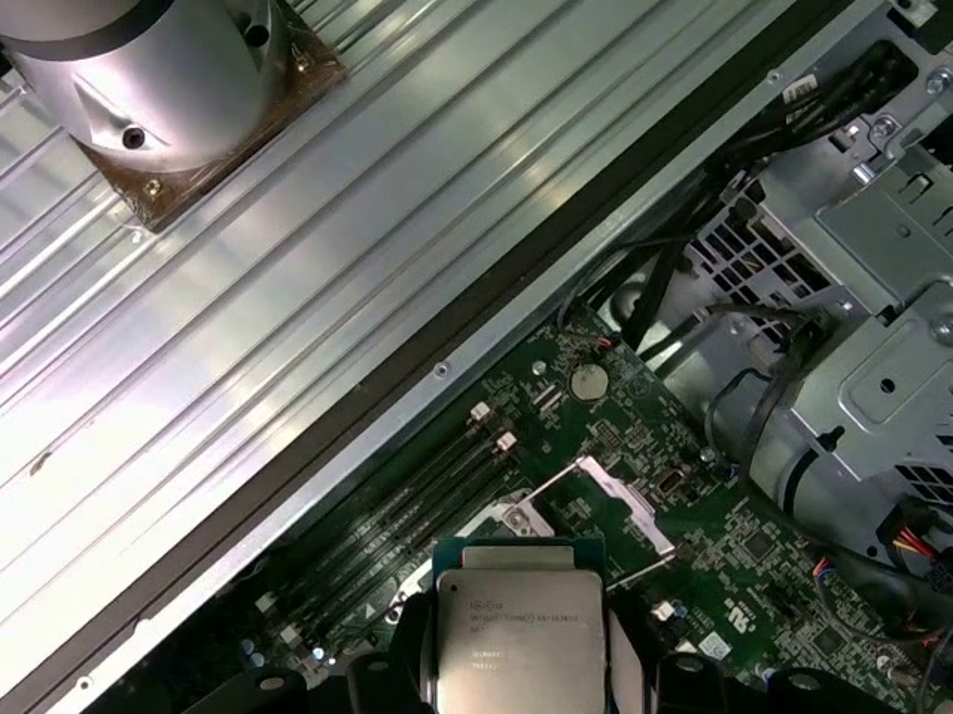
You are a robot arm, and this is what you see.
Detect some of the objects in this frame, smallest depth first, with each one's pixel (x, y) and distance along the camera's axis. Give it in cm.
- black cable: [792, 317]; 28.3 cm
- black cable: [824, 595]; 30.1 cm
- green circuit board: [739, 586]; 30.6 cm
- black memory slot: [484, 485]; 31.3 cm
- black cable: [809, 457]; 31.4 cm
- black memory slot: [437, 493]; 31.6 cm
- silver cylindrical robot base: [186, 91]; 31.6 cm
- black cable: [645, 311]; 33.4 cm
- brown mounting plate: [157, 200]; 36.1 cm

